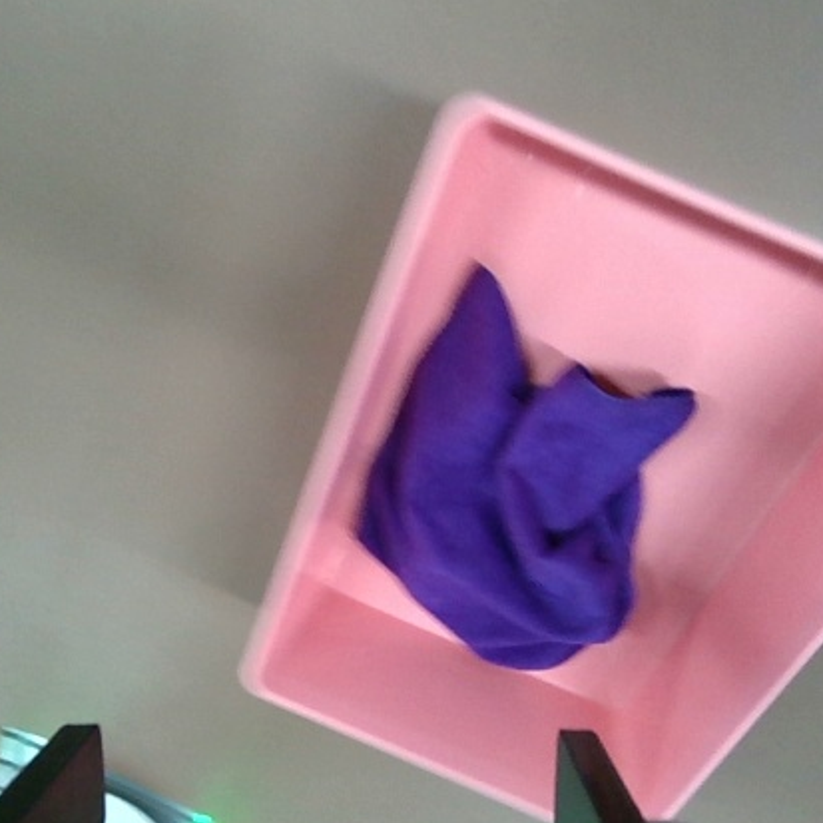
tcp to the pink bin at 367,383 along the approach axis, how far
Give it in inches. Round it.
7 inches
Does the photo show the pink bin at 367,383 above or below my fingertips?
above
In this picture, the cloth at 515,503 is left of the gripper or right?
right
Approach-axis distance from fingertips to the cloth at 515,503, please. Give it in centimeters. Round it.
26 centimeters
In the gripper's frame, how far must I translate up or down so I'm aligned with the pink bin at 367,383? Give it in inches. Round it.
3 inches up
